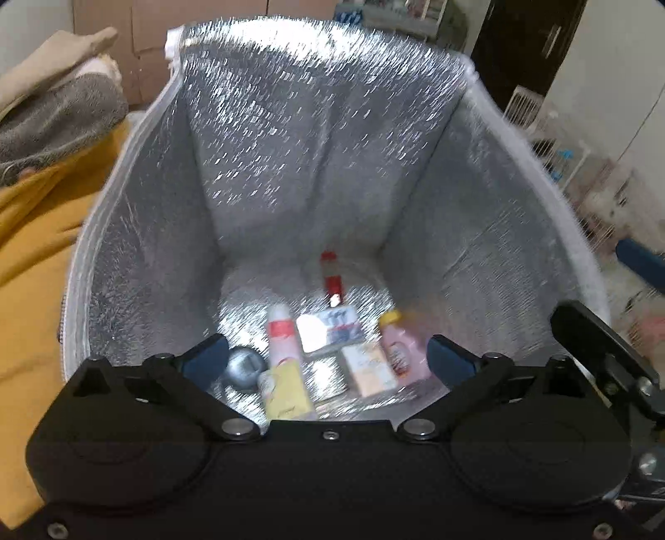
The white card at x=328, y=332 is less than 7 inches from camera, true? Reply YES or NO.
NO
How far from the silver foil-lined bag at x=291, y=137 is the silver ball at x=243, y=368?
10.4 inches
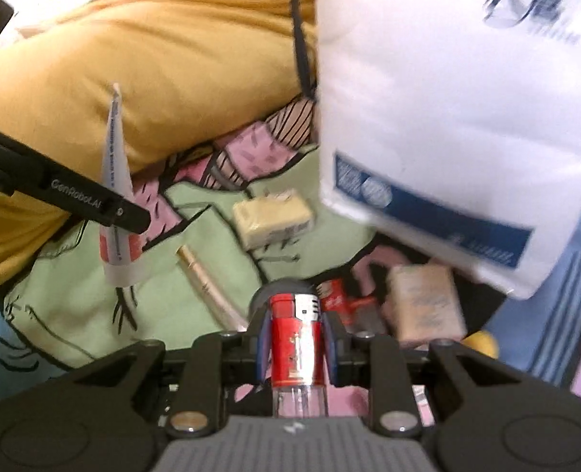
The pink pack at x=426, y=306 is less than 5.5 inches from camera, true? Reply YES or NO.
NO
How far from the colourful patterned cloth at x=73, y=311 is the large white bag at x=467, y=95?
15.5 inches
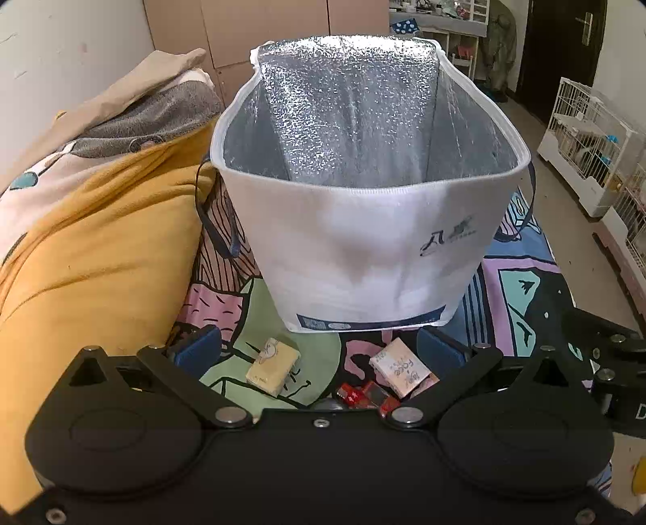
The red packet at x=369, y=393 is less than 7 inches from camera, true? Reply YES or NO.
NO
How far from the yellow blanket at x=80, y=262 is the yellow tissue pack at x=272, y=365?
12.5 inches
